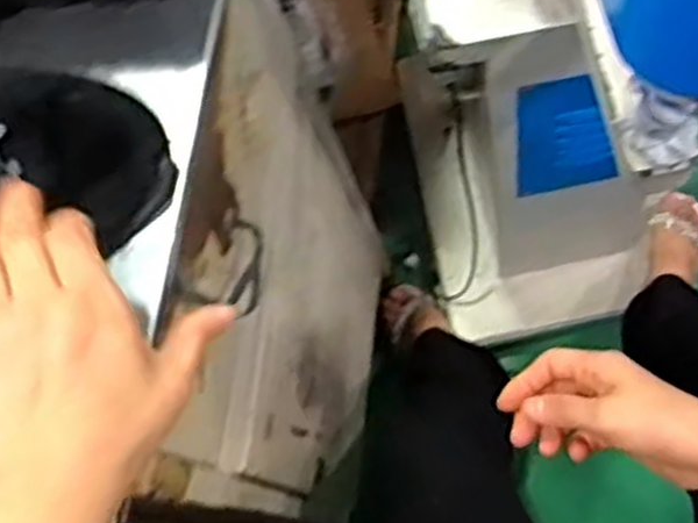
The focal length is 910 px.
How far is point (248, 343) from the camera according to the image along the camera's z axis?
27.76 inches

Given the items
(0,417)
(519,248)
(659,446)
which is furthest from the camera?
(519,248)

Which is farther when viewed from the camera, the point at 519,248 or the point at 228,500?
the point at 519,248

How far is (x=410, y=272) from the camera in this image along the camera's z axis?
1301 mm

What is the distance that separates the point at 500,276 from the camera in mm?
1257

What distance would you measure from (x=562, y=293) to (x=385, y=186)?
300mm

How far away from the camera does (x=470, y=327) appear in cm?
120.8

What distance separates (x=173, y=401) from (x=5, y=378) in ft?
0.223

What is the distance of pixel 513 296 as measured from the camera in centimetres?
123.7

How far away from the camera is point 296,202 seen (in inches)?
31.30

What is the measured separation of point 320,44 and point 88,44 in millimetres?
491

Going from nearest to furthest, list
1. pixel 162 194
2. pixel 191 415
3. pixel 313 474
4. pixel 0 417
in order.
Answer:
pixel 0 417, pixel 162 194, pixel 191 415, pixel 313 474

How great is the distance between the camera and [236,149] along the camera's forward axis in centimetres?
65.7

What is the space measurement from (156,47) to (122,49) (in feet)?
0.061

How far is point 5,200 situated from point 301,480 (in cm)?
47.1

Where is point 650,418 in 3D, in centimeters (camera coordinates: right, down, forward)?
(16.4, 8.7, 47.7)

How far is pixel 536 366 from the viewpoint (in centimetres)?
54.8

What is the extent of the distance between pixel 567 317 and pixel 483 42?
585mm

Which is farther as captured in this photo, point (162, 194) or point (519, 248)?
point (519, 248)

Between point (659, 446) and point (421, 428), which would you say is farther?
point (421, 428)

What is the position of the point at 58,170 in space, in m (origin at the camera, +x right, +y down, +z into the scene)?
(-0.149, -0.048, 0.537)

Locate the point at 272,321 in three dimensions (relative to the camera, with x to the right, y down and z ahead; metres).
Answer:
(-0.056, 0.048, 0.751)

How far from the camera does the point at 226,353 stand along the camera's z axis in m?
0.668
